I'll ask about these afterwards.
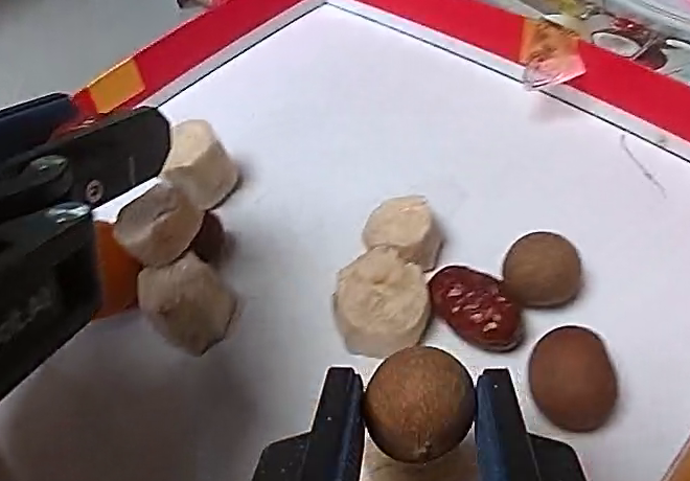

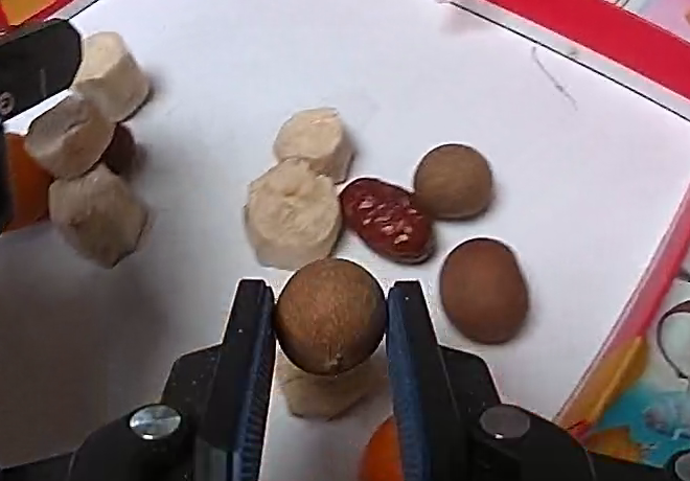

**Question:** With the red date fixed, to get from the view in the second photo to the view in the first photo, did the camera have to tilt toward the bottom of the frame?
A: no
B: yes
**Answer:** A

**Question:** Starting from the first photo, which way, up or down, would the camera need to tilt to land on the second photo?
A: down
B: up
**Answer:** A

